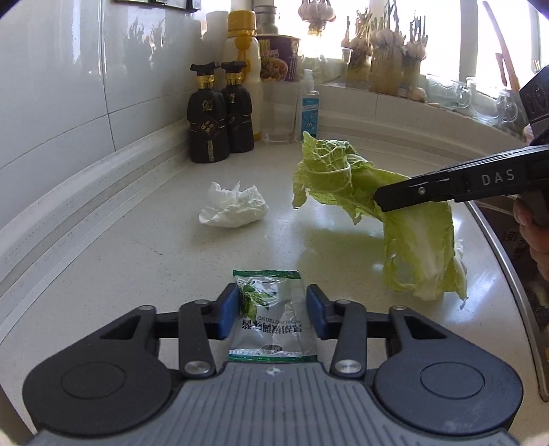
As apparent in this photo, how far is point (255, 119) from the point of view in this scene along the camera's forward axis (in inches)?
15.86

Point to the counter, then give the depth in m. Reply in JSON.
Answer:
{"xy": [137, 247], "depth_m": 0.191}

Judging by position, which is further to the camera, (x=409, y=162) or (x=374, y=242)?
(x=409, y=162)

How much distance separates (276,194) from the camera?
27.1 cm

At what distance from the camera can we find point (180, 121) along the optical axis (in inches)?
13.09

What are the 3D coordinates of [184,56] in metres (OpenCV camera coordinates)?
(-0.147, -0.256, 0.293)

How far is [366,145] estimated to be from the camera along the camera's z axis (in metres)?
0.43

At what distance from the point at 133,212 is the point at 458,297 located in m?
0.32

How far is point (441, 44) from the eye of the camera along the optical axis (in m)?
0.34

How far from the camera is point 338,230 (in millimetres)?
219

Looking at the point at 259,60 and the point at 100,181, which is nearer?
the point at 100,181

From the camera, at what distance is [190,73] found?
1.060 feet

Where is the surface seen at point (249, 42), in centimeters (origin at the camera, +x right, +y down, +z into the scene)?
(-4.9, -29.3, 31.9)

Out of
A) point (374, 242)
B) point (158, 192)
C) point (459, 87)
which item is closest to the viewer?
point (374, 242)

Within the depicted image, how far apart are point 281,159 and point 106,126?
0.25 m

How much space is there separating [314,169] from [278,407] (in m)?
0.13

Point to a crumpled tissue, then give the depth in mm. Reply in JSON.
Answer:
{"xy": [233, 205], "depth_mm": 204}

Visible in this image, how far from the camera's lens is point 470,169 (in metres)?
0.10

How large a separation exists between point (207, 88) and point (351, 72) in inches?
11.66

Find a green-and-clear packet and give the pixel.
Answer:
(270, 317)
